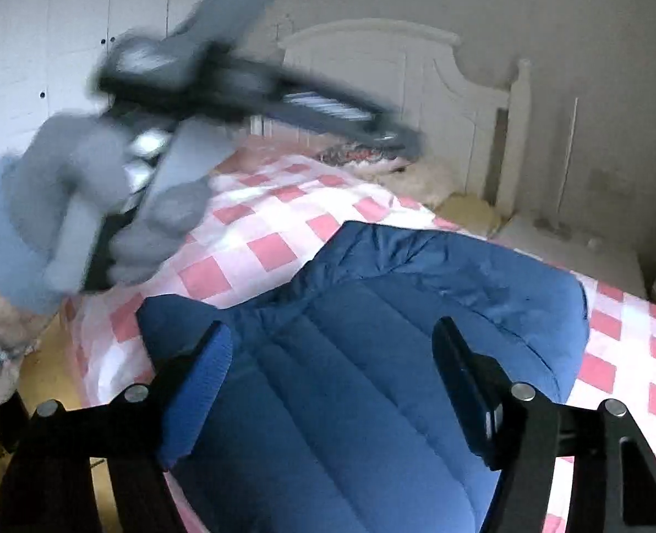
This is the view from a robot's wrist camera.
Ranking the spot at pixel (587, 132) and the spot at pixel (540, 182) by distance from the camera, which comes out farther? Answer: The spot at pixel (540, 182).
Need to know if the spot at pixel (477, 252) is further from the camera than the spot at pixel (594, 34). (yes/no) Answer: No.
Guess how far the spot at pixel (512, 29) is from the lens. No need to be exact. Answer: 82 cm.
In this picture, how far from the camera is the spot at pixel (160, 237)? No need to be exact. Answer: 15 cm.
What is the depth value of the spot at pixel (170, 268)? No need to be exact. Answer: 43 cm.
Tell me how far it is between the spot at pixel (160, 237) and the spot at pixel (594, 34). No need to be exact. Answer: 126 cm.
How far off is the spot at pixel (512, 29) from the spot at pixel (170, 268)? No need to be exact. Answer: 123 cm.
